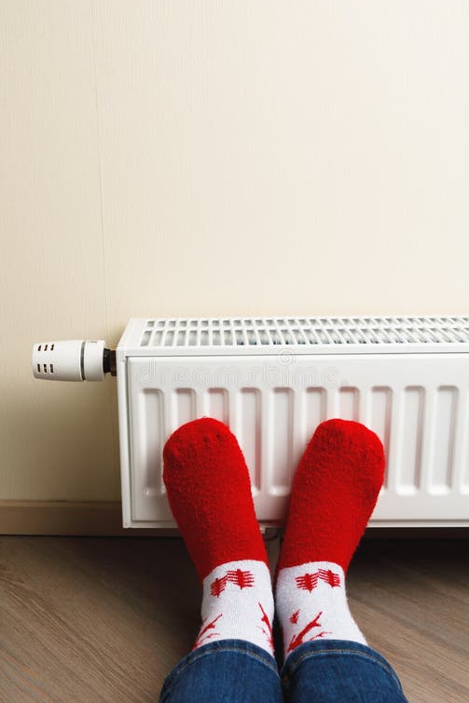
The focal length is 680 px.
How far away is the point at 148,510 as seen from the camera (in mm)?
716

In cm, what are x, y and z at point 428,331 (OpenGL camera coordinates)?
(21, 2, -73)

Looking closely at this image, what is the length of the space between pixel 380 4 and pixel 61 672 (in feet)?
2.50

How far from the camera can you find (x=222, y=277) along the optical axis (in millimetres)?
809

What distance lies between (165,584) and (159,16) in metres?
0.64

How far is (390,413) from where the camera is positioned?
0.69 meters

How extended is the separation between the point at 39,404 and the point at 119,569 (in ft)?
0.75

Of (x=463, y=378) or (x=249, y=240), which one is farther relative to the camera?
(x=249, y=240)

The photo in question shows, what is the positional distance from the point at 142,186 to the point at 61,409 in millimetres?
297

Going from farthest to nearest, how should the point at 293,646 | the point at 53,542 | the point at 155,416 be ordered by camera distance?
the point at 53,542 > the point at 155,416 > the point at 293,646

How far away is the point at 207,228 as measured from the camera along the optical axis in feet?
2.61

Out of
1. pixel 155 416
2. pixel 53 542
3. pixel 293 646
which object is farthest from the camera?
pixel 53 542

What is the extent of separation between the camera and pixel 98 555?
2.80 ft

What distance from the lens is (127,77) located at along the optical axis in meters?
0.76

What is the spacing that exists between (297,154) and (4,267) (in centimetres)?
37

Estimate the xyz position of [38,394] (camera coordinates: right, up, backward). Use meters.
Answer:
(-0.25, -0.05, -0.86)

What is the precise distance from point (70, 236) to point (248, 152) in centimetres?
23

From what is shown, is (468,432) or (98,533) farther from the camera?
(98,533)

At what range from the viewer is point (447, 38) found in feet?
2.45

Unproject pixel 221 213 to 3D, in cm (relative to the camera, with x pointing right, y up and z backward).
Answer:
(-2, 16, -79)

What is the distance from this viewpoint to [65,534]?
894 mm

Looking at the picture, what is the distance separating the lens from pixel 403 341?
2.26 ft
